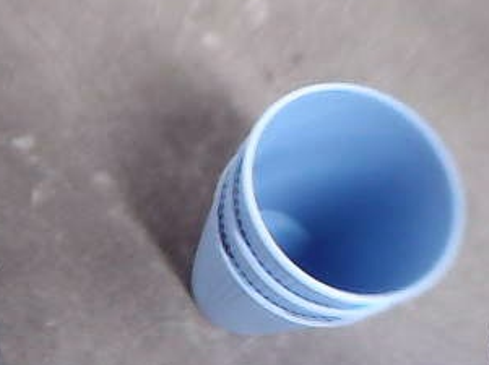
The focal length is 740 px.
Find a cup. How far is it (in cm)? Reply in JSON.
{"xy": [337, 218], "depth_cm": 34.3}
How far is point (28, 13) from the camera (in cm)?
41.6
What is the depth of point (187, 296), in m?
0.383
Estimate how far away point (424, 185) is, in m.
0.282
